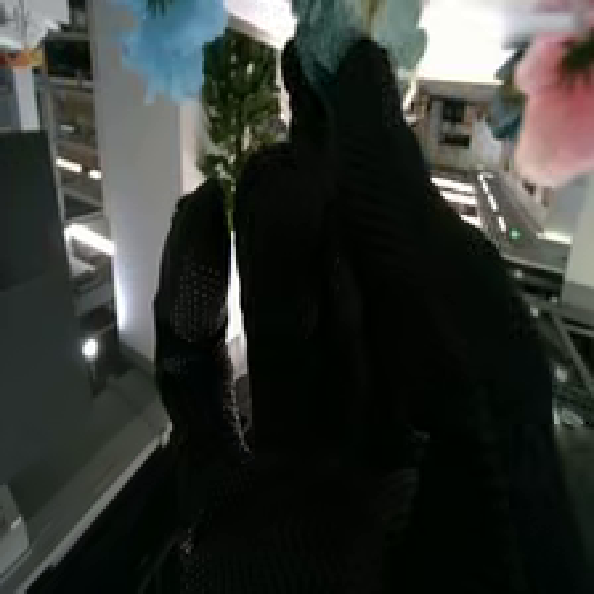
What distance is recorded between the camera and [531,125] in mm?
117

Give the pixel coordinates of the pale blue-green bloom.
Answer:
(396,33)

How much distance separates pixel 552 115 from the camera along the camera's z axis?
11.1cm

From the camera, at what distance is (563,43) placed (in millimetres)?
112

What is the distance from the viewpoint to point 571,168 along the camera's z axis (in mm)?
108

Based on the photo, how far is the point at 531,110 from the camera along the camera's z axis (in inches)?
4.64

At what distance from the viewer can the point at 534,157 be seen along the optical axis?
11.6 cm

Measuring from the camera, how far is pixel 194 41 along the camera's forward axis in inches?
4.28

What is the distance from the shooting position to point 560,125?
0.357 ft
